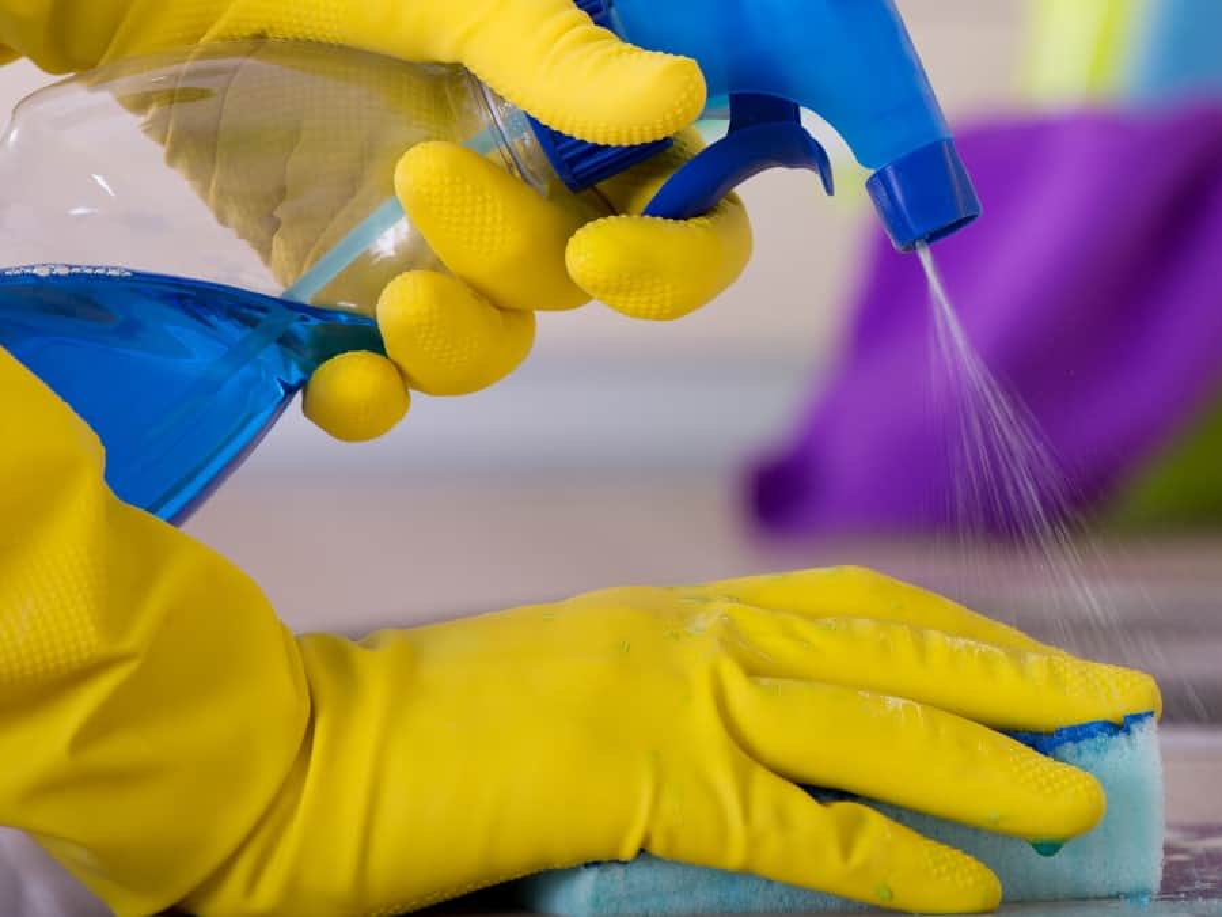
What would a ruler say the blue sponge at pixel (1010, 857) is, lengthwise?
~118 mm
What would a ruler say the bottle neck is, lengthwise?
~27 mm
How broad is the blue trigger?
~16 mm
